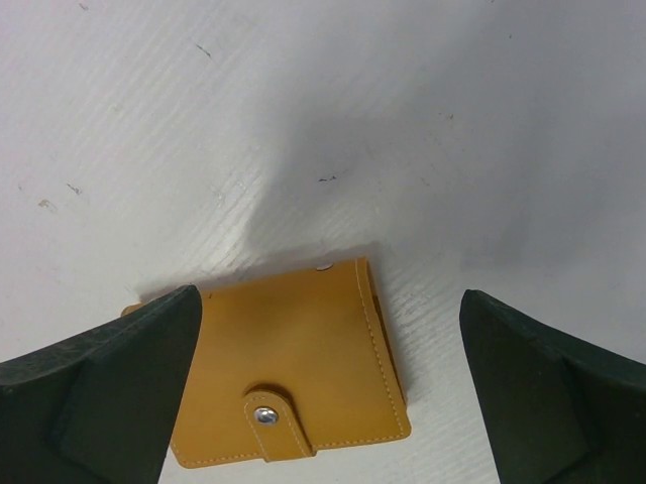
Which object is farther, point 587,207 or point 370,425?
point 370,425

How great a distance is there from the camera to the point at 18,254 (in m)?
0.19

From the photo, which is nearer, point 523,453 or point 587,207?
point 523,453

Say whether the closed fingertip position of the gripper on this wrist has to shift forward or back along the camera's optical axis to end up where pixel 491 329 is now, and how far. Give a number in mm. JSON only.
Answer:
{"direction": "back", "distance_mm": 32}

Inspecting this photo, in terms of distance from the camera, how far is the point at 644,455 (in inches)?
2.35

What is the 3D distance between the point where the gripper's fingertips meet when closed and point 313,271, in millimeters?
14

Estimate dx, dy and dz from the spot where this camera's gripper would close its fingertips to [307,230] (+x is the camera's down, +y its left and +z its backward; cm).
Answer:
(-2.2, 0.8, -1.5)

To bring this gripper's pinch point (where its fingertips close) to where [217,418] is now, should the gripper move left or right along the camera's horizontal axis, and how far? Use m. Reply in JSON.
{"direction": "left", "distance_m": 0.045}

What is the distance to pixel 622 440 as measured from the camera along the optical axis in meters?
0.06

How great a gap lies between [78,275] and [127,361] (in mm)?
112

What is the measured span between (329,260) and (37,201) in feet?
0.40

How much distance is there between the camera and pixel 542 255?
15.2cm

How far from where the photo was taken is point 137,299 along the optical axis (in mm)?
188

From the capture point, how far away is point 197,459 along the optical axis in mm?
192

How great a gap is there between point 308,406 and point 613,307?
0.12 meters

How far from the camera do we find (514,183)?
14.5cm

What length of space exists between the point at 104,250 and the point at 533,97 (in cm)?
17.0

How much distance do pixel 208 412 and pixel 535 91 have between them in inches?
6.68

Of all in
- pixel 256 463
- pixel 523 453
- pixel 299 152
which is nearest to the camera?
pixel 523 453

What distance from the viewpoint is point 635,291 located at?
0.493 ft

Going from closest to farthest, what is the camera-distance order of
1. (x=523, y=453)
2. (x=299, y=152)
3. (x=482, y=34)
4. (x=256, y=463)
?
1. (x=523, y=453)
2. (x=482, y=34)
3. (x=299, y=152)
4. (x=256, y=463)

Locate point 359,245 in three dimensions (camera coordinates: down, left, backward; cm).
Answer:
(0.1, -1.4, -16.2)

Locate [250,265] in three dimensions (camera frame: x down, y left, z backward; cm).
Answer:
(0.9, 2.8, -17.3)

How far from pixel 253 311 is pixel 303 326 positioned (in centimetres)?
1.9

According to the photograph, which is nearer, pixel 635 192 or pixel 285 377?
pixel 635 192

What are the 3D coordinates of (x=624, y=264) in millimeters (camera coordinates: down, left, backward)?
(8, -105, -148)

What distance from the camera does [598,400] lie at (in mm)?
70
